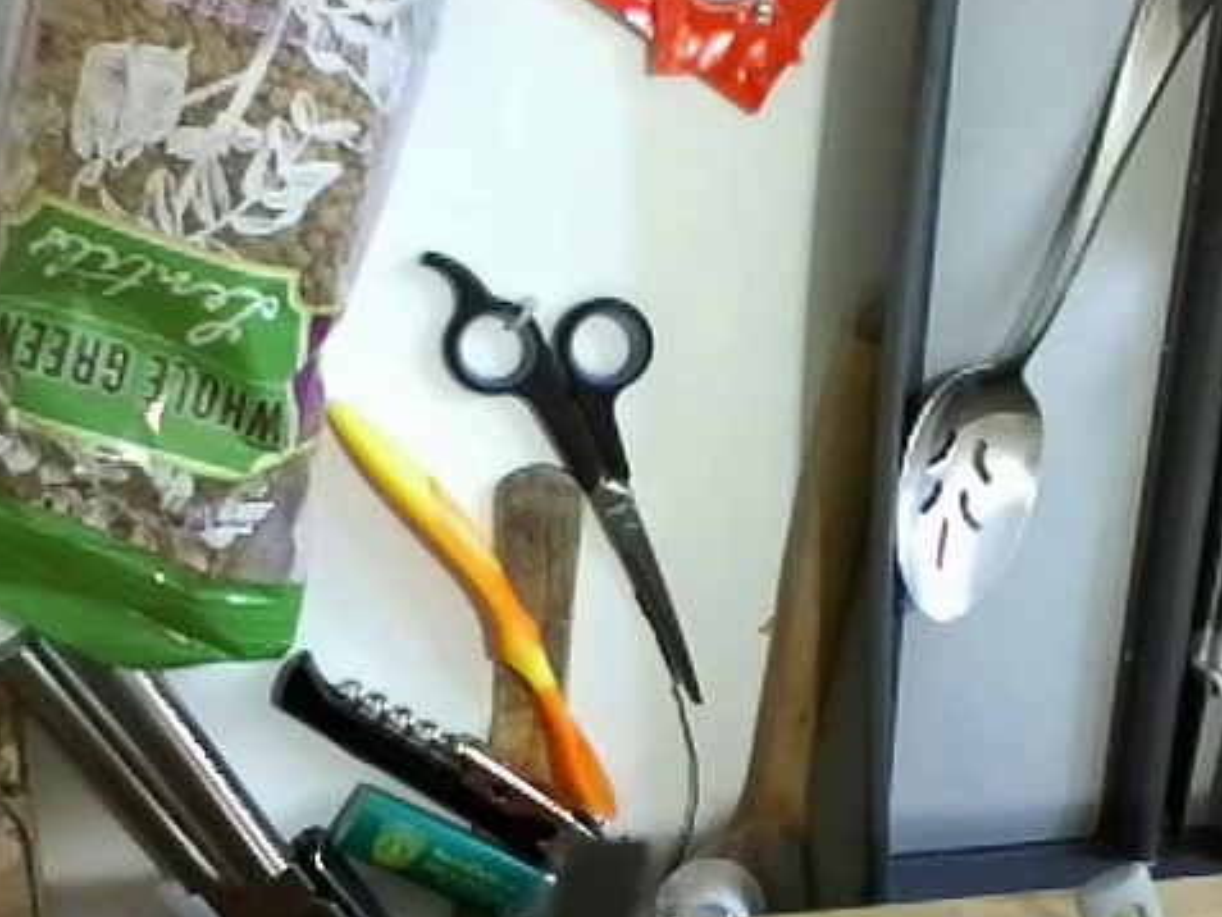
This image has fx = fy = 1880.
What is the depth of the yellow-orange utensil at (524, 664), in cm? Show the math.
Physical span ≈ 15.2 cm
Edge pixels: (363, 412), (613, 802)
Span in the image = √((613 − 363)² + (802 − 412)²) = 463 px
Depth = focal length × physical span ÷ span in the image = 1880 × 15.2 ÷ 463 = 61.7 cm
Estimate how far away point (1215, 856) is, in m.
0.678
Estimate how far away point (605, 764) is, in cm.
63.1
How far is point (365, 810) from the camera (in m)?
0.615
